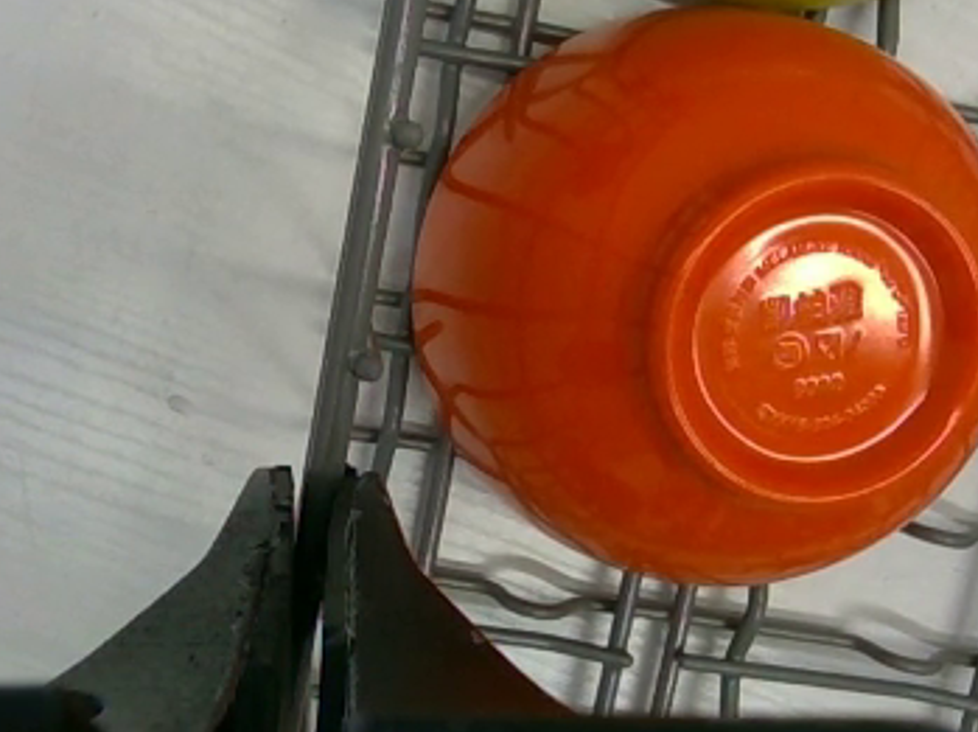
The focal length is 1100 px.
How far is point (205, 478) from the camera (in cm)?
22.6
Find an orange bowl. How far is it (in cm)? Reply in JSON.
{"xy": [715, 259], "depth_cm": 15.3}
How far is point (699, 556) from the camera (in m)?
0.18
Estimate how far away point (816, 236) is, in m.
0.15
